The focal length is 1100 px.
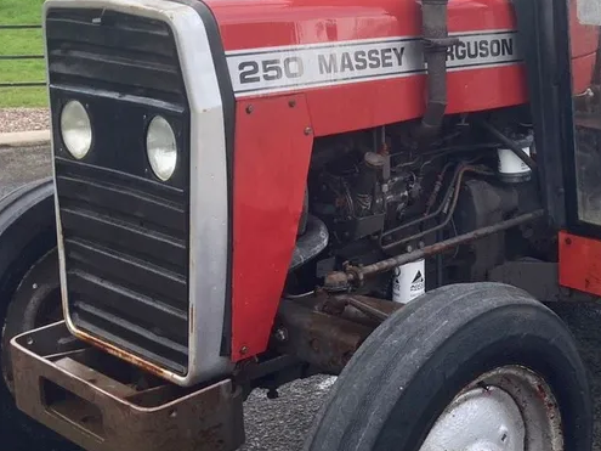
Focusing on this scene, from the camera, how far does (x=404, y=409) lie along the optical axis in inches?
85.1

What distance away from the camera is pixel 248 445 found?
3456mm

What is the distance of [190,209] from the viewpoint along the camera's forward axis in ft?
7.85

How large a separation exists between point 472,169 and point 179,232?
0.90 m

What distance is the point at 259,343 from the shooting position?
2.59 meters

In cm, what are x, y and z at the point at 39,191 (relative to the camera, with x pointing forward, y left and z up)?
(321, 72, 10)

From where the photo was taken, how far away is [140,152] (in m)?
2.50

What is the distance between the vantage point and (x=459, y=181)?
2.94 meters

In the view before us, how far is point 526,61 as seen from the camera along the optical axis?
2870mm

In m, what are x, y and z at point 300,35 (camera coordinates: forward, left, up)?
(2.45, 0.00, 0.42)

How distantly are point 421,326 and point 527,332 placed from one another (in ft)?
0.87

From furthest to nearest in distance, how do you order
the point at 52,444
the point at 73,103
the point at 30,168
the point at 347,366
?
1. the point at 30,168
2. the point at 52,444
3. the point at 73,103
4. the point at 347,366

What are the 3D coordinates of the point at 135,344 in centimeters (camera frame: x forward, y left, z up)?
(269, 38, -27)

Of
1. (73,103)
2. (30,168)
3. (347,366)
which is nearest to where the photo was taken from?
(347,366)

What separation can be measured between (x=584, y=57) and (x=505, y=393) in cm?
92

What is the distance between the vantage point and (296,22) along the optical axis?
2.45 metres

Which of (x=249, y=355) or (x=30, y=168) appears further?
(x=30, y=168)

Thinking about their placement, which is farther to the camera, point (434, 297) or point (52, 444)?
point (52, 444)

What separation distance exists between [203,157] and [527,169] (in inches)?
41.0

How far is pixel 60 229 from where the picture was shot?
2.86 m

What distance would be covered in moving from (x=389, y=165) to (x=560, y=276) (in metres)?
0.67

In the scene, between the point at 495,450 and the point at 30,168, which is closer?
the point at 495,450

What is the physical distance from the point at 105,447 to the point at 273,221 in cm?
60
